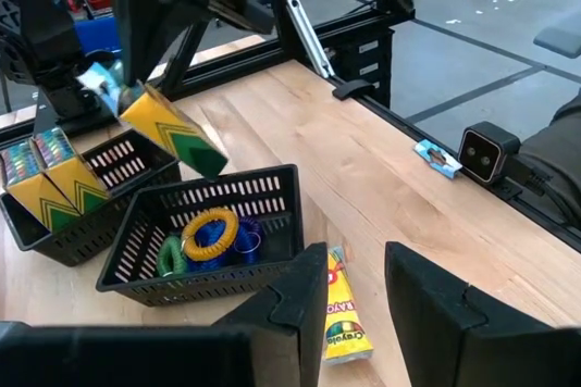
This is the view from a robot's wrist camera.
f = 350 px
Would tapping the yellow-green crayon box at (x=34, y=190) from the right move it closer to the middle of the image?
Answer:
no
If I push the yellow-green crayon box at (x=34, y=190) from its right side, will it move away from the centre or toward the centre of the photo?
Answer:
away from the centre
